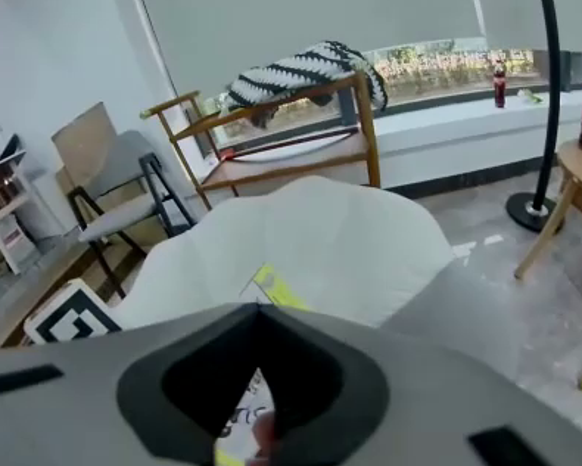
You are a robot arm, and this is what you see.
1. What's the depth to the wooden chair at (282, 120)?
1255 millimetres
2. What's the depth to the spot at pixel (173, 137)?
682 millimetres
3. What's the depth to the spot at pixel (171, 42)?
838 millimetres
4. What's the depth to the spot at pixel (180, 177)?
1159 millimetres
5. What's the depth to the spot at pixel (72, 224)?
1376 millimetres
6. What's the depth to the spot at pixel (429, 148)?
987 millimetres
